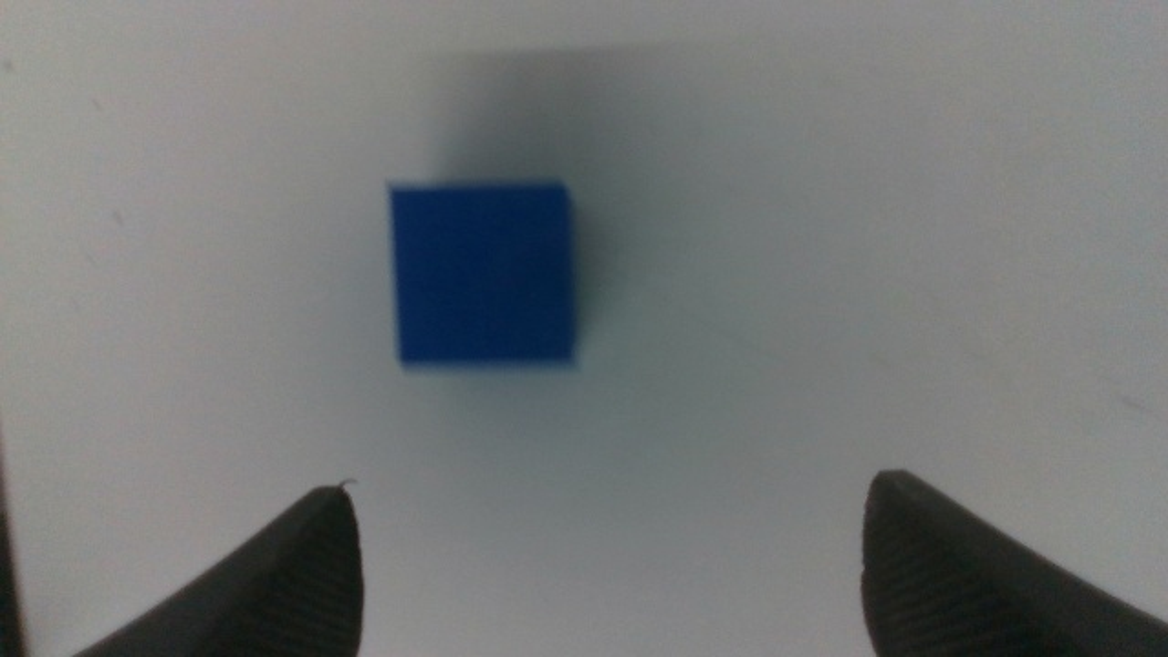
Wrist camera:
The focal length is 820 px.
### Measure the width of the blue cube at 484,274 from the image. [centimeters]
5.0

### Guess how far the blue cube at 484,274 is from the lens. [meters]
0.225

